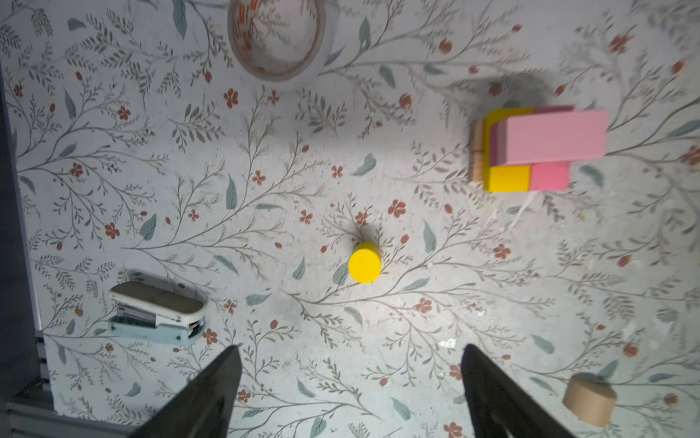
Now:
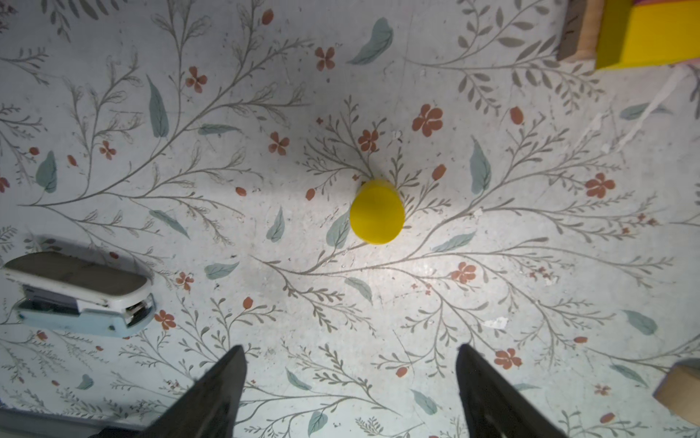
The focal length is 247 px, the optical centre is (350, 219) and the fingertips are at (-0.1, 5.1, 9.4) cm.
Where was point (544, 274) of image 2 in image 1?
[476, 308]
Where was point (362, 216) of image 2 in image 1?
[357, 264]
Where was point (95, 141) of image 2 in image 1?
[186, 209]
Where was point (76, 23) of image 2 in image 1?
[190, 143]
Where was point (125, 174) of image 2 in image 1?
[202, 231]
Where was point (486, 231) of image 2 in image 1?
[436, 278]
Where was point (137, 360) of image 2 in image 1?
[181, 370]
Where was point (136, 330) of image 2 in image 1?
[189, 342]
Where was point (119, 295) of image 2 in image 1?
[188, 313]
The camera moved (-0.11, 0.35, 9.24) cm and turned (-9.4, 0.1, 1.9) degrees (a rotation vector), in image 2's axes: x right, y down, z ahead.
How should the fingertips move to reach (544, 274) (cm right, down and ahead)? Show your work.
Match in image 1: (476, 308)
Lens distortion: small
Corrected for the turn = (476, 308) rotated by (9.4, -0.1, -1.9) degrees = (472, 260)
Disparity in x = 472 - 544 = -72 px
Pixels from centre = 472 - 350 = 122 px
Depth = (focal length * move right - pixels from centre * move ahead) / disparity = (247 * (-0.11) - 122 * 9.24) / (-72) = (-27.17 - 1127.28) / (-72) = -1154.45 / (-72) = 16.0 cm
Right of the camera ≈ 12.6 cm
Down from the camera ≈ 3.4 cm
From the fingertips = (right, down, depth) - fingertips = (12.6, 3.4, 16.0) - (-0.1, 5.1, 9.4) = (12.7, -1.7, 6.6) cm
Between the fingers? no
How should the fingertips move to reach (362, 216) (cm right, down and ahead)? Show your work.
Match in image 1: (357, 264)
Lens distortion: small
Corrected for the turn = (357, 264) rotated by (9.4, -0.1, -1.9) degrees = (357, 223)
Disparity in y = 223 - 216 = 7 px, too small to triangulate
Depth ≈ 13.3 cm
Right of the camera = (x - centre x) * depth / focal length = (362 - 350) * 13.3 / 247 = 0.6 cm
Down from the camera = (y - centre y) * depth / focal length = (216 - 219) * 13.3 / 247 = -0.2 cm
From the fingertips = (right, down, depth) - fingertips = (0.6, -0.2, 13.3) - (-0.1, 5.1, 9.4) = (0.7, -5.3, 3.9) cm
Between the fingers? no
